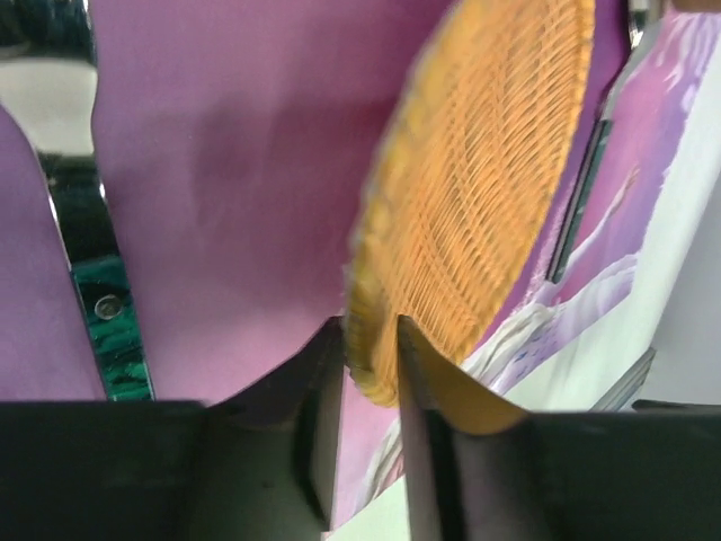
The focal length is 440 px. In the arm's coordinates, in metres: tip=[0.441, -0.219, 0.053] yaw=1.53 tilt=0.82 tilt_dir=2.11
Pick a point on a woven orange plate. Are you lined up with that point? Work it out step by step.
Woven orange plate: at (471, 157)
Where the gripper would land if it went straight down: (369, 327)
Gap right in the picture: about 0.060 m
Gap up in the picture: about 0.047 m
Picture right, in the arm's axes = (cos(yaw), sin(yaw)) = (cos(1.53), sin(1.53)) = (0.041, 0.999)
Picture up, in the arm's axes = (-sin(yaw), cos(yaw)) = (-0.999, 0.041)
Move = gap right * picture right + gap up * picture up = 0.060 * (0.041, 0.999) + 0.047 * (-0.999, 0.041) = (-0.044, 0.062) m
New position = tip + move = (0.441, -0.219) + (-0.044, 0.062) = (0.397, -0.157) m
Length of the move = sqrt((-0.044)^2 + 0.062^2) = 0.076 m
Lined up (within 0.02 m)? 0.076 >= 0.02, so no
